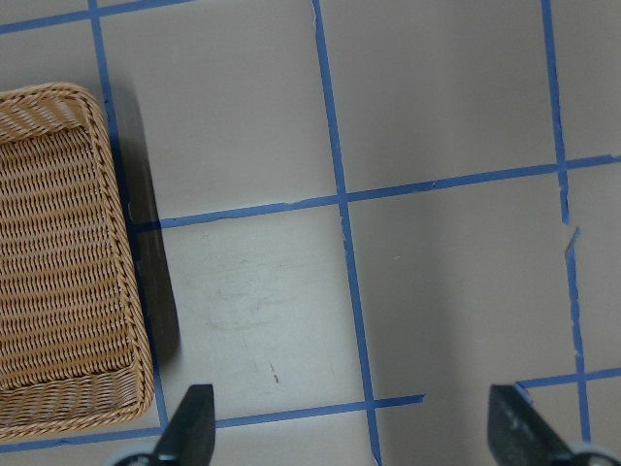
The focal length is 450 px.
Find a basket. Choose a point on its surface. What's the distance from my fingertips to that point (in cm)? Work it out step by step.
Where the fingertips would meet: at (347, 395), depth ≈ 16.0 cm
Basket: at (76, 371), depth ≈ 50.6 cm
Forward = object depth − fingertip depth = 50.6 − 16.0 = 34.6 cm
Right of the fingertips ≈ -28.1 cm
Down from the fingertips ≈ 9.9 cm
Total distance = √(forward² + right² + down²) = √(34.6² + (-28.1)² + 9.9²) = 45.7 cm
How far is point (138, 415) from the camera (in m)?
0.455
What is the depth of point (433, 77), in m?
0.482
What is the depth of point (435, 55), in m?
0.480
